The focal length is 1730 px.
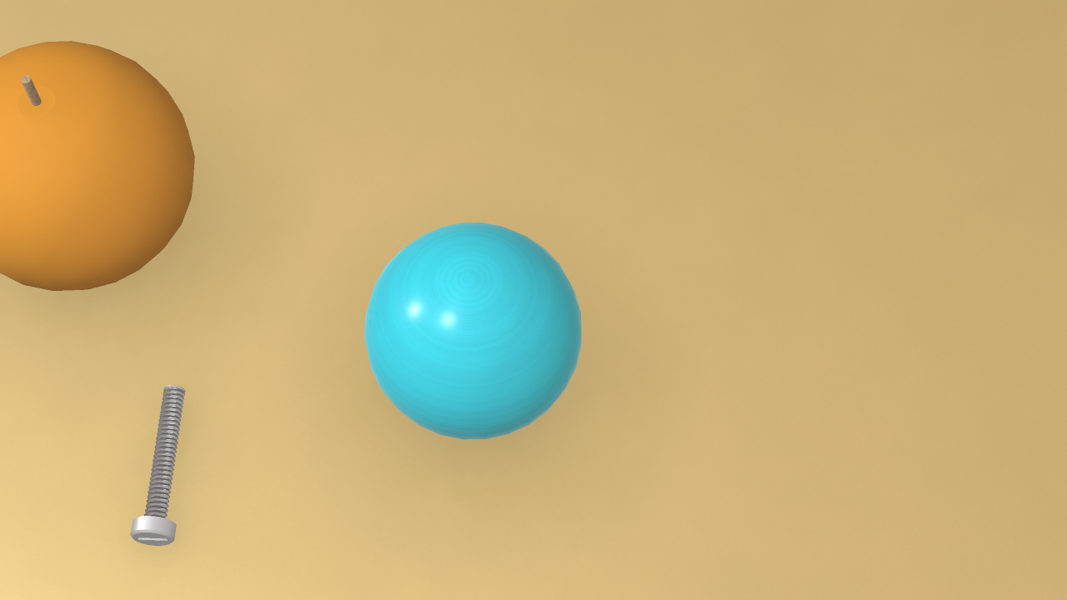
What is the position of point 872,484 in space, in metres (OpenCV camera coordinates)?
(0.090, 0.049, 0.462)

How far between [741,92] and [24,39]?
0.724 feet

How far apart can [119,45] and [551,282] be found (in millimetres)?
178

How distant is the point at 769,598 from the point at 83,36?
0.884 ft

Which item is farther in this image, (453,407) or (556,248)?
(556,248)

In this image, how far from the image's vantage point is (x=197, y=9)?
1.764 ft

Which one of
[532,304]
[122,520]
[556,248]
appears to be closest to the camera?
[532,304]

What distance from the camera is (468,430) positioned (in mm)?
440

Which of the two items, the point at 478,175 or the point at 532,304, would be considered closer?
the point at 532,304

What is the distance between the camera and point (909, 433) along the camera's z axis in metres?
0.468

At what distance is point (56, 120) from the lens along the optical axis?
0.444m

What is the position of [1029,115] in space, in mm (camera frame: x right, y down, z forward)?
(148, -55, 515)

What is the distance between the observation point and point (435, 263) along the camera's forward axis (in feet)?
1.417

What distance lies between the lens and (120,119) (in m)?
0.450

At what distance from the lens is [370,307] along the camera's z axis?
0.444m

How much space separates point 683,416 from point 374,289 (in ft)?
0.303

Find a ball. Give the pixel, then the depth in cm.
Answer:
[473,331], 42.4 cm

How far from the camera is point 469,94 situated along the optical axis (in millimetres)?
522
